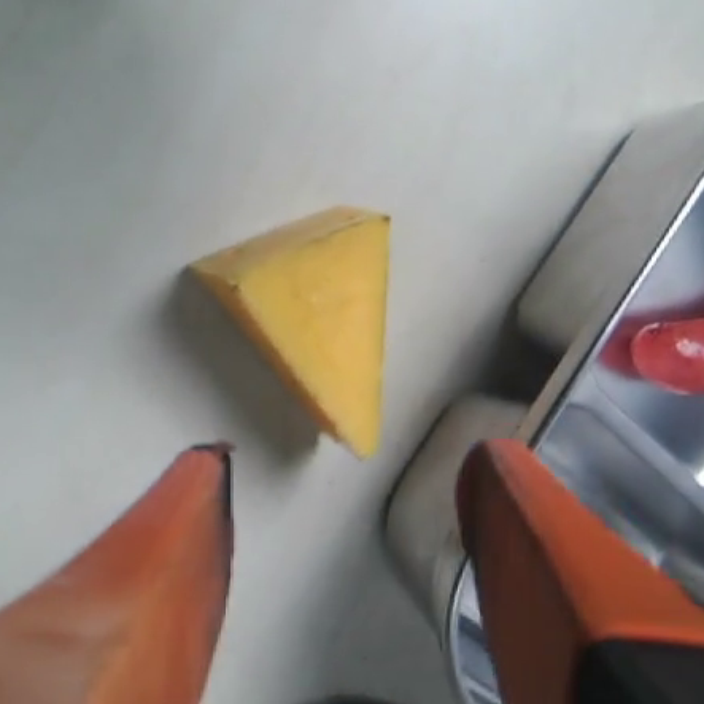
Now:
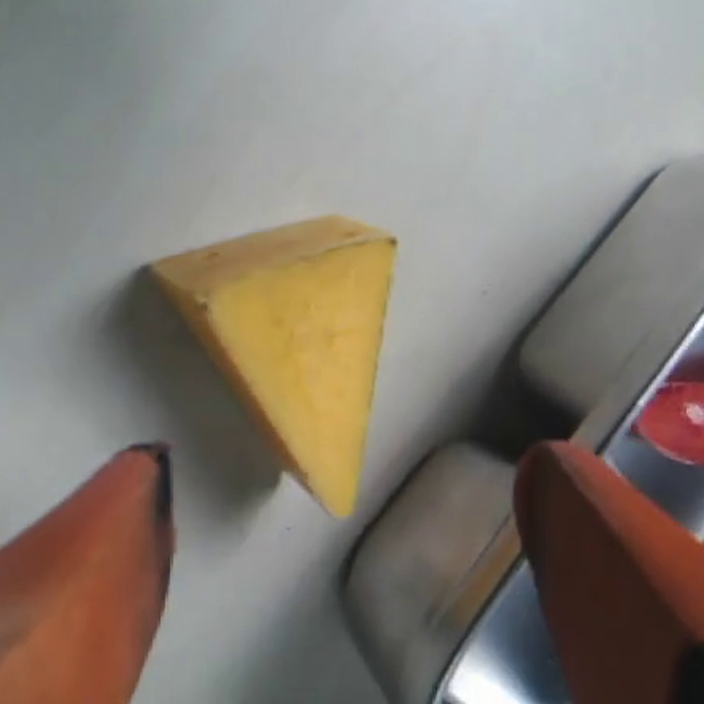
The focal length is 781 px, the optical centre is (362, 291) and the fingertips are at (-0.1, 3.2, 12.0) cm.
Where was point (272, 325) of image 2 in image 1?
[292, 298]
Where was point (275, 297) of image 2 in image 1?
[293, 275]
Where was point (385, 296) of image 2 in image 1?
[385, 265]
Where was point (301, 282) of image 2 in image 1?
[312, 260]
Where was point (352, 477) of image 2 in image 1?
[373, 421]
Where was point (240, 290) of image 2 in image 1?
[264, 271]
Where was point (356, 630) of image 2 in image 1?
[396, 562]
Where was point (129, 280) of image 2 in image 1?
[174, 281]
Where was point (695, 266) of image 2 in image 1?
[651, 215]
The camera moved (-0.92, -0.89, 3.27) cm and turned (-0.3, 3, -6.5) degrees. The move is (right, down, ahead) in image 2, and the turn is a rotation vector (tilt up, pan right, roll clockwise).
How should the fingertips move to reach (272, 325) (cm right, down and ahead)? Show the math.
Match in image 1: (292, 298)
Lens distortion: small
With the camera's turn undone = (292, 298) rotated by (0.3, -3, 6.5) degrees = (251, 284)
Parallax in y = 284 - 325 = -41 px
Pixels from centre = 284 - 291 = -7 px
Depth = (focal length * move down - pixels from centre * move ahead) / parallax = (781 * (-0.89) - (-7) * 3.27) / (-41) = (-695.09 - (-22.89)) / (-41) = -672.2 / (-41) = 16.4 cm
Right of the camera = (x - centre x) * depth / focal length = (272 - 362) * 16.4 / 781 = -1.9 cm
Down from the camera = (y - centre y) * depth / focal length = (325 - 291) * 16.4 / 781 = 0.7 cm
Offset = (right, down, depth) - fingertips = (-1.9, 0.7, 16.4) - (-0.1, 3.2, 12.0) = (-1.8, -2.5, 4.4) cm
Would closing now pinch that exact spot? no
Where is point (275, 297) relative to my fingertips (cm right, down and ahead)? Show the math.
Match in image 1: (293, 275)
Lens distortion: small
With the camera's turn undone = (293, 275) rotated by (0.3, -3, 6.5) degrees = (254, 261)
Parallax in y = 261 - 297 = -36 px
Pixels from centre = 261 - 291 = -30 px
Depth = (focal length * move down - pixels from centre * move ahead) / parallax = (781 * (-0.89) - (-30) * 3.27) / (-36) = (-695.09 - (-98.1)) / (-36) = -596.99 / (-36) = 16.6 cm
Right of the camera = (x - centre x) * depth / focal length = (275 - 362) * 16.6 / 781 = -1.8 cm
Down from the camera = (y - centre y) * depth / focal length = (297 - 291) * 16.6 / 781 = 0.1 cm
Offset = (right, down, depth) - fingertips = (-1.8, 0.1, 16.6) - (-0.1, 3.2, 12.0) = (-1.7, -3.1, 4.6) cm
Would closing now pinch that exact spot? no
